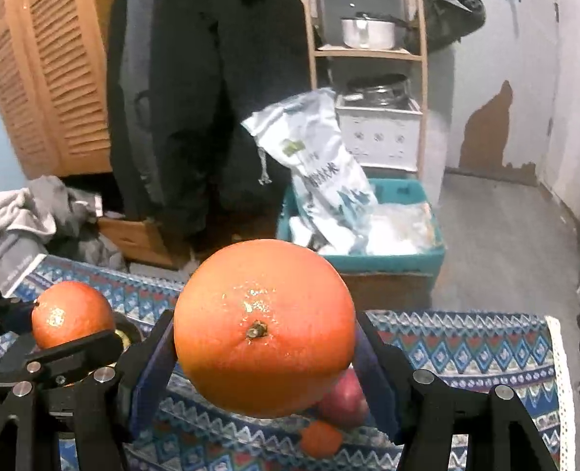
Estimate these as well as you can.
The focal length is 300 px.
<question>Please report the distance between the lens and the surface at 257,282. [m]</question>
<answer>0.088 metres.</answer>
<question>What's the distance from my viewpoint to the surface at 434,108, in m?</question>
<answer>0.921 metres.</answer>
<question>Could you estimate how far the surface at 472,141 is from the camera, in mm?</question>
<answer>1372 millimetres.</answer>
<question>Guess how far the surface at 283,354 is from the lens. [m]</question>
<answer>0.079 metres.</answer>
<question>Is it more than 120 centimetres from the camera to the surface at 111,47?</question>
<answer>No.</answer>
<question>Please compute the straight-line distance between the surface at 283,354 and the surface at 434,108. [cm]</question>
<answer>110.5 centimetres.</answer>
